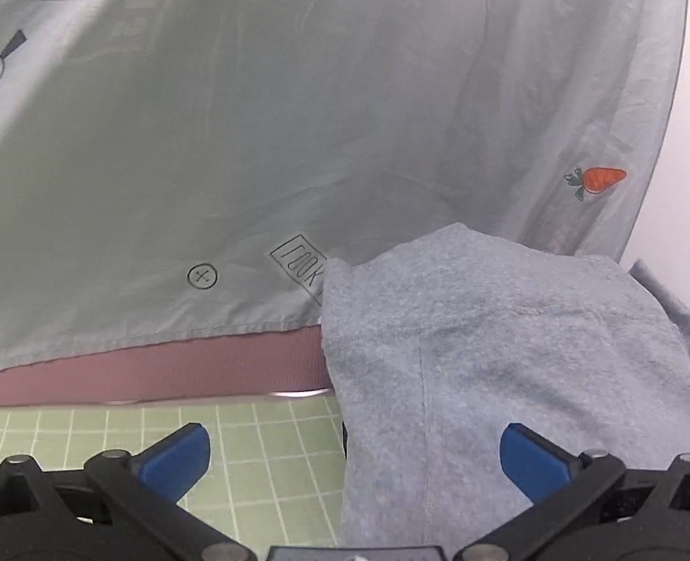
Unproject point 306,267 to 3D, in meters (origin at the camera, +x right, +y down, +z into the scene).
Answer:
(-0.039, -0.014, 0.454)

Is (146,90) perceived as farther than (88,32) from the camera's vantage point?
Yes

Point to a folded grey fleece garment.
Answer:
[509, 354]

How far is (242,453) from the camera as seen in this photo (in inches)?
14.62

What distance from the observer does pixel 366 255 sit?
46.9 cm

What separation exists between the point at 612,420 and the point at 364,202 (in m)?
0.30

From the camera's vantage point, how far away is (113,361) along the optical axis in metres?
0.40

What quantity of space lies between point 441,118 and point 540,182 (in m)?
0.13

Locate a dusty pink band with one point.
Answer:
(149, 372)

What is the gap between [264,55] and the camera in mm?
327

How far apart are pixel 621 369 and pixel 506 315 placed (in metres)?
0.09

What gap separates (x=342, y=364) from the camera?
27.6 cm

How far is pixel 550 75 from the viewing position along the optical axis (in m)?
0.38

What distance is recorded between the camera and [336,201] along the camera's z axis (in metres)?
0.43

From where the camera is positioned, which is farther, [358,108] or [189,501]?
[358,108]

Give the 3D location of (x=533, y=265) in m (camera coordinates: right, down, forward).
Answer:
(0.143, -0.014, 0.314)

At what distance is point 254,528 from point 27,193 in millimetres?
350

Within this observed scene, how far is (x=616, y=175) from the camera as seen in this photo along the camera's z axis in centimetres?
39.9

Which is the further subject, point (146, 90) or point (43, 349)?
point (43, 349)
